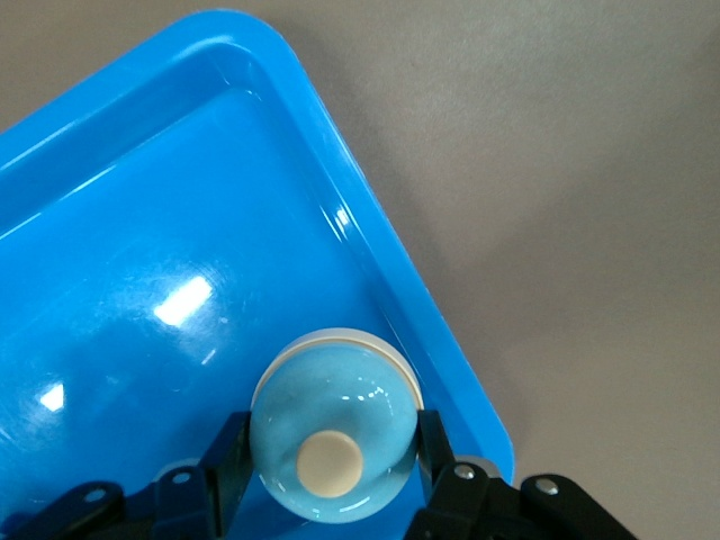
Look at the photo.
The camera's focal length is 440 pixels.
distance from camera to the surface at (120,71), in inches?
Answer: 7.1
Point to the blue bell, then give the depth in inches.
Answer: (333,432), 4.9 inches
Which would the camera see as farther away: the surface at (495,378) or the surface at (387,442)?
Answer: surface at (495,378)
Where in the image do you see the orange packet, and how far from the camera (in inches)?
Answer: no orange packet in this image
